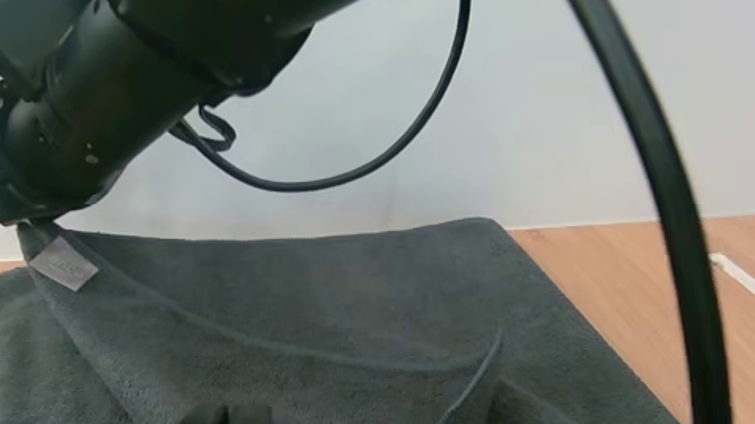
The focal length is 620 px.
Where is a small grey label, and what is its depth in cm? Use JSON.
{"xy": [59, 263], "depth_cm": 37.9}
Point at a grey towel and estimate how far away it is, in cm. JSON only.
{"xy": [453, 407], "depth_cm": 30.3}
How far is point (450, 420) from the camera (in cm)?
29.7
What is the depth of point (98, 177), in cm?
29.4
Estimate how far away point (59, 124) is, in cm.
26.7
